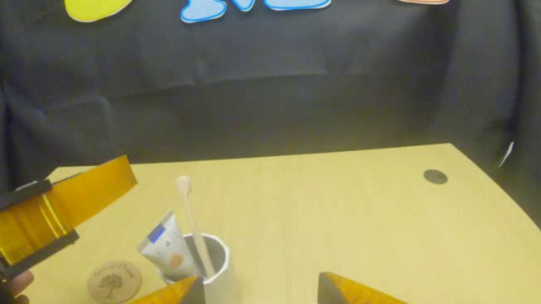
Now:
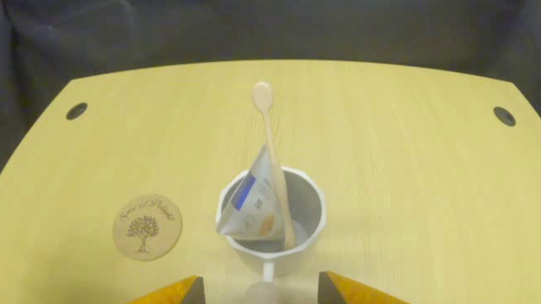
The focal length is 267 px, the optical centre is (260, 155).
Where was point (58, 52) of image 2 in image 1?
[47, 138]
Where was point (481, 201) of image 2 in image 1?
[404, 252]
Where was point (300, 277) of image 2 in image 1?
out of view
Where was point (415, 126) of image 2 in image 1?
[339, 201]
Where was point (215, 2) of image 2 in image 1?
[177, 107]
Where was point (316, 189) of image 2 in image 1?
[224, 246]
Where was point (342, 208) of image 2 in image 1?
[267, 270]
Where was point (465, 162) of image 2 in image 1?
[386, 223]
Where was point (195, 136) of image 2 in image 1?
[155, 219]
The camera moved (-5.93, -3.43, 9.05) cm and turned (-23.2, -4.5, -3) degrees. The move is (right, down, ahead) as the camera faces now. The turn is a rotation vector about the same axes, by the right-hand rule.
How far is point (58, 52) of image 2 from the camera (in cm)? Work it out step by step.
Same point in image 1: (47, 138)
Lens distortion: too large to triangulate
Depth ≈ 58.0 cm
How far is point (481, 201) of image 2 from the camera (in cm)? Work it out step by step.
Same point in image 1: (404, 252)
Lens distortion: too large to triangulate
Depth ≈ 25.2 cm
